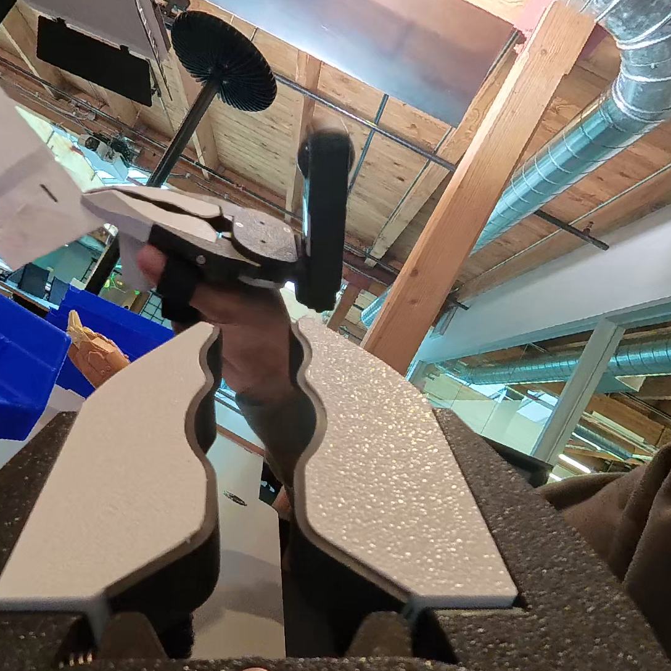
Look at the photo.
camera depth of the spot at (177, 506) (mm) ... 71
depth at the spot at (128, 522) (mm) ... 67
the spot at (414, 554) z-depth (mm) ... 69
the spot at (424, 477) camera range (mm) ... 82
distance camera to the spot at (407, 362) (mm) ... 1907
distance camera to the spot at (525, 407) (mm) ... 4097
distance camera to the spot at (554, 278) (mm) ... 4339
